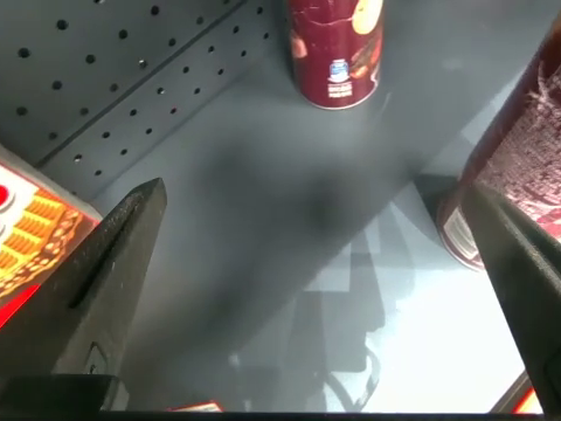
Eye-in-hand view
Question: How much distance separates the camera from the spot at (300, 166)?
Answer: 279 millimetres.

Question: Is the spot at (104, 185) at less than 100 millimetres from the camera? Yes or no?
Answer: No.

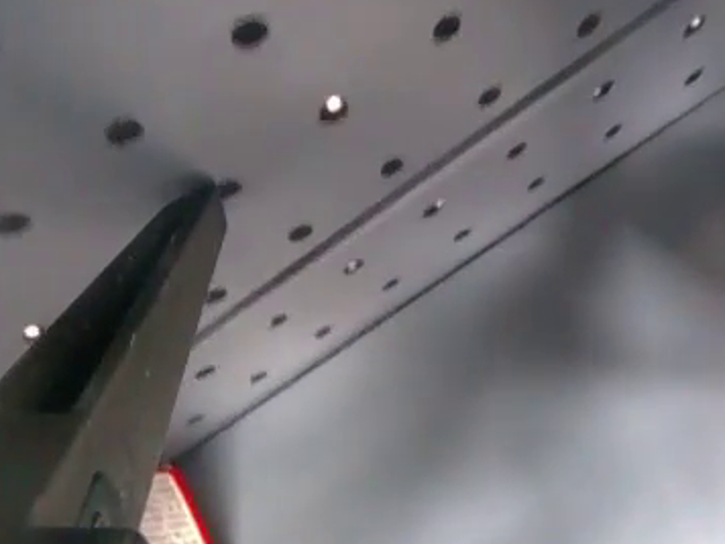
Question: How much distance separates the camera from the spot at (176, 265)?
Answer: 106 millimetres.

Question: Is the spot at (282, 379) at less than 300 millimetres from the camera? Yes or no?
Answer: Yes.

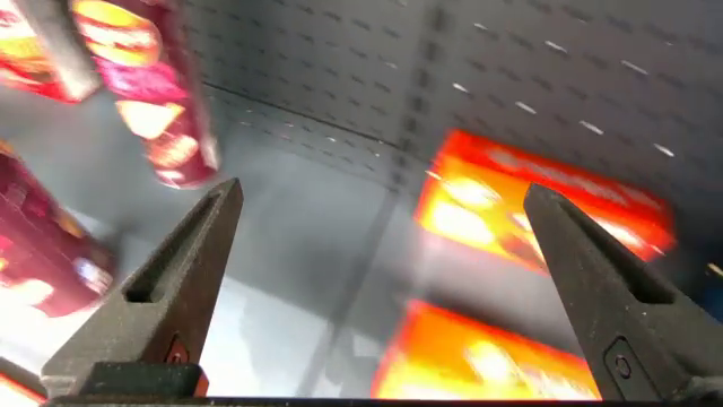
Question: How much distance separates the camera from the spot at (624, 340)?
Answer: 75 millimetres.

Question: Is the spot at (137, 328) at less than 200 millimetres from the camera? Yes or no?
Answer: Yes.

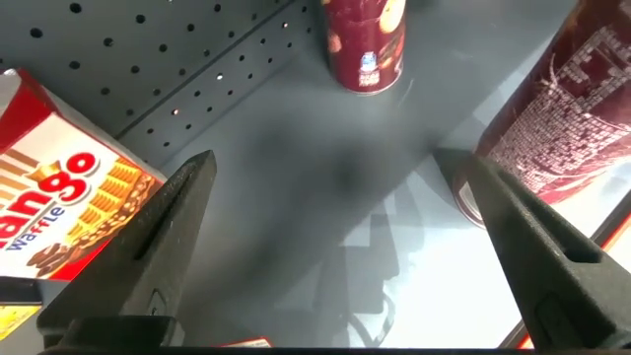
Question: How much distance separates the camera from the spot at (235, 67)?
Answer: 279 millimetres.

Question: Is the spot at (577, 146) at less than 90 millimetres from the camera? Yes or no?
Answer: No.

